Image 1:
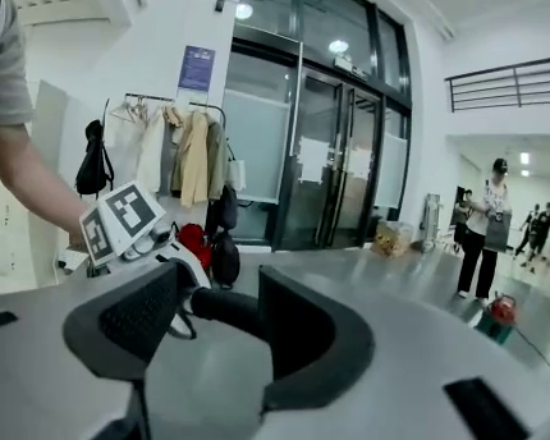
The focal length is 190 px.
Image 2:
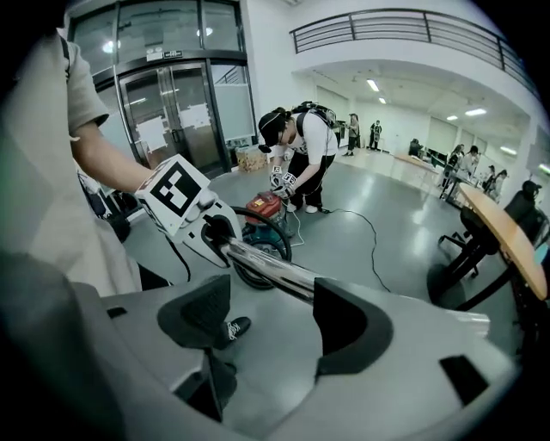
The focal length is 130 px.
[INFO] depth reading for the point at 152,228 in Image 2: 5.0 ft
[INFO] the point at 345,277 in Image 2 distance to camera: 2.8 ft
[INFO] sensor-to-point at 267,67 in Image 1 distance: 6.4 ft
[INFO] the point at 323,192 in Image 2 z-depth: 6.0 ft
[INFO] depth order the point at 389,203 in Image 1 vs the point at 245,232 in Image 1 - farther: The point at 389,203 in Image 1
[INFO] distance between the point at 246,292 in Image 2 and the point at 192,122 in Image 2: 9.5 ft
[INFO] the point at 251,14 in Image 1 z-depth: 5.4 ft
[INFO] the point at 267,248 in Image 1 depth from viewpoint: 8.5 ft
